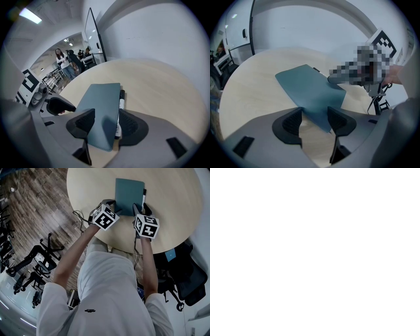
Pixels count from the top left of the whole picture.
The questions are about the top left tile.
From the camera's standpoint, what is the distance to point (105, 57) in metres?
0.841

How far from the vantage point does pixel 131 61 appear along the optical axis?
0.421 metres

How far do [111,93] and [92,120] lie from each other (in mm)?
99

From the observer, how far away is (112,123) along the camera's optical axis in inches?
4.23

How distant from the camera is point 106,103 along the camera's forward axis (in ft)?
0.444

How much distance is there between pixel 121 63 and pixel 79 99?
449 millimetres

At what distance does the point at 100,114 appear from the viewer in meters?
0.133

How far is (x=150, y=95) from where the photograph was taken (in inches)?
5.49

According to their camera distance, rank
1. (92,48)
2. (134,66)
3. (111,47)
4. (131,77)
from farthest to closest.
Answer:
(92,48)
(111,47)
(134,66)
(131,77)

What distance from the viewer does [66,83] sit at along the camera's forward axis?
2432mm

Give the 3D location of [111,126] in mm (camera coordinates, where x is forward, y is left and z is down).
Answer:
(103, -14, 105)

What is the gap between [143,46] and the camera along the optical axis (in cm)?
41.7

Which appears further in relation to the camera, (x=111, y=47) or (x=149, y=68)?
(x=111, y=47)

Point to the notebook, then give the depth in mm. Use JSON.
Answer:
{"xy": [100, 108], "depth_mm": 131}

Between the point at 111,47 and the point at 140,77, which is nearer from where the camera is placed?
the point at 140,77

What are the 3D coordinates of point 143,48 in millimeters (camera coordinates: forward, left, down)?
(429, -456, -432)

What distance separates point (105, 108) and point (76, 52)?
606.0 centimetres

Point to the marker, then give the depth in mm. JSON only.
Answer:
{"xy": [120, 105], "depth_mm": 138}

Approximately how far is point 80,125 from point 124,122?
6.7cm
